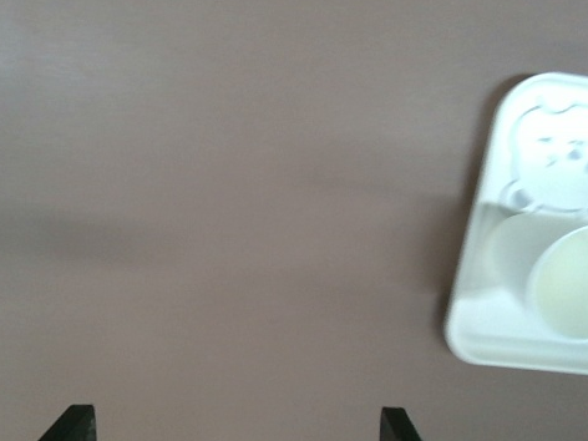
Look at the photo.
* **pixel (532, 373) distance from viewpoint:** 0.41 m
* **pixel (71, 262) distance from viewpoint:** 0.35 m
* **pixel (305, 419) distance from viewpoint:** 0.40 m
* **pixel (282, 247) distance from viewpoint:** 0.36 m
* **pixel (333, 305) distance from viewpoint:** 0.38 m
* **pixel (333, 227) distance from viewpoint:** 0.36 m
